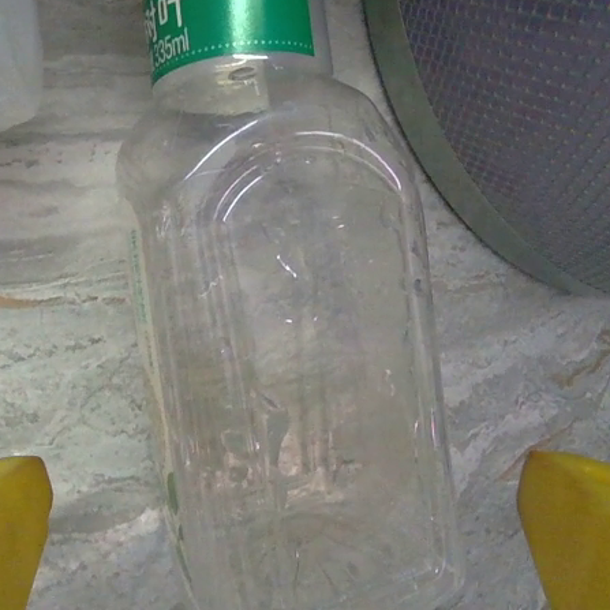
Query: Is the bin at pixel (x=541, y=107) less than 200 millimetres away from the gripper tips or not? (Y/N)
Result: Y
